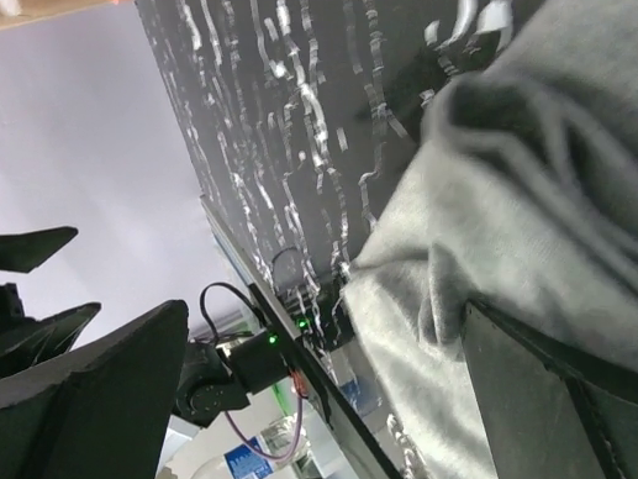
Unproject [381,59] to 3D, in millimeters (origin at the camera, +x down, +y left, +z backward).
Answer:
(-60, -21, -162)

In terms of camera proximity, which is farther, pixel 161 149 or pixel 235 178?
pixel 161 149

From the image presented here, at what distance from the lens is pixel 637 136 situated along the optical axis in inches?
3.64

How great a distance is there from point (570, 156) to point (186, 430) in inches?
21.03

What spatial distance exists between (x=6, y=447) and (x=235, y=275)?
728 mm

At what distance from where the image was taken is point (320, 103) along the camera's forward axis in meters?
0.221

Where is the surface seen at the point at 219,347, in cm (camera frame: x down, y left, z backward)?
(12.8, 11.9, -57.6)

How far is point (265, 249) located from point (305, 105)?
265mm

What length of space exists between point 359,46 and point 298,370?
449mm

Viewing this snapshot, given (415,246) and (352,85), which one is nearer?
(415,246)

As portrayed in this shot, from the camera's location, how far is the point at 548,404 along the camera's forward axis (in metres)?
0.090

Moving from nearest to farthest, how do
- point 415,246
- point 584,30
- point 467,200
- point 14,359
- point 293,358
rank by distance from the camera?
point 584,30
point 467,200
point 415,246
point 14,359
point 293,358

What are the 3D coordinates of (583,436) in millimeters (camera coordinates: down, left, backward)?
(32, -43, -77)

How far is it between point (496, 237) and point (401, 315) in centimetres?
7.2

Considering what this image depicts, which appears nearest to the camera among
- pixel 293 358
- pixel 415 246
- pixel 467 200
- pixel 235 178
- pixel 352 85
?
pixel 467 200

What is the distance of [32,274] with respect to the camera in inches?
28.31

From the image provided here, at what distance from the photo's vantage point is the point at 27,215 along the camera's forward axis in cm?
67.0

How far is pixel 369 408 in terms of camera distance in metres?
0.383

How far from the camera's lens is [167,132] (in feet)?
2.311

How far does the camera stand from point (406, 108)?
6.34 inches

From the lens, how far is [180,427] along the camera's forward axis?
0.534 meters

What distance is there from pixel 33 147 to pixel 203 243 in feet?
0.988

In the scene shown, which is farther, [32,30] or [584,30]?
[32,30]
